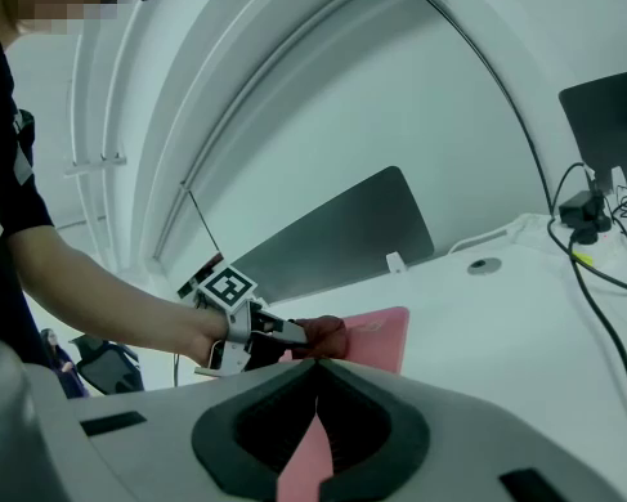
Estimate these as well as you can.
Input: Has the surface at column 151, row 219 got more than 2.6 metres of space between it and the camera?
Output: no
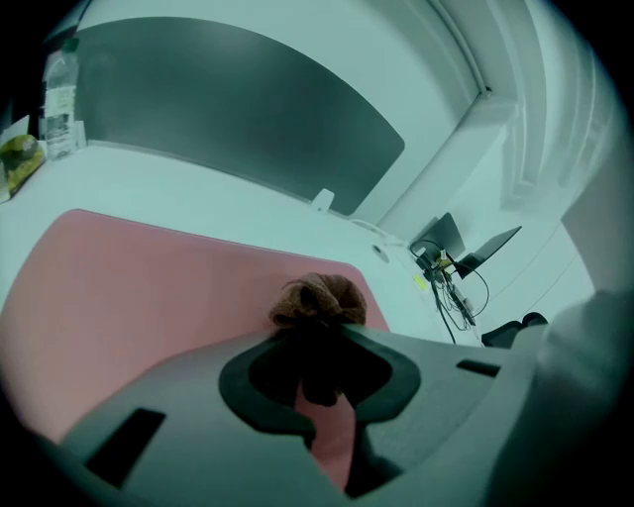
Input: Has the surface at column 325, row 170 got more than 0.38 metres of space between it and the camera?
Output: no
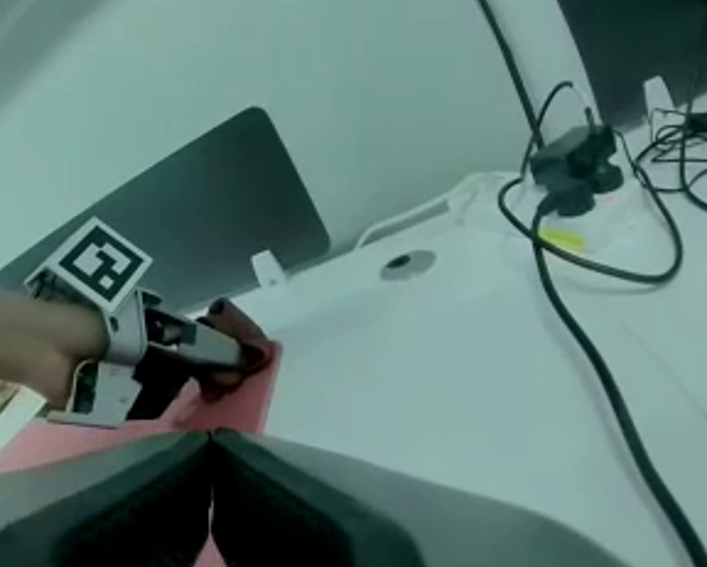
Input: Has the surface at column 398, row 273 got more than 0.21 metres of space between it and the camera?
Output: yes
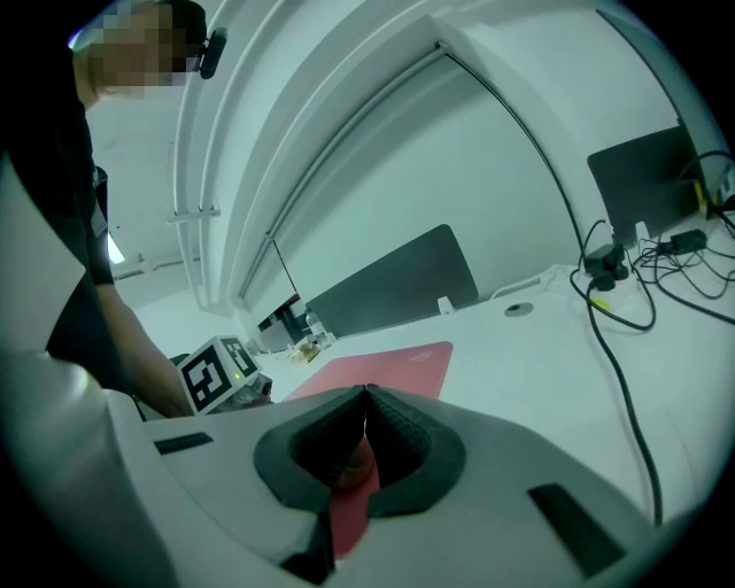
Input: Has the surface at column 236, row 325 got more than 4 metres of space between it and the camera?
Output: no
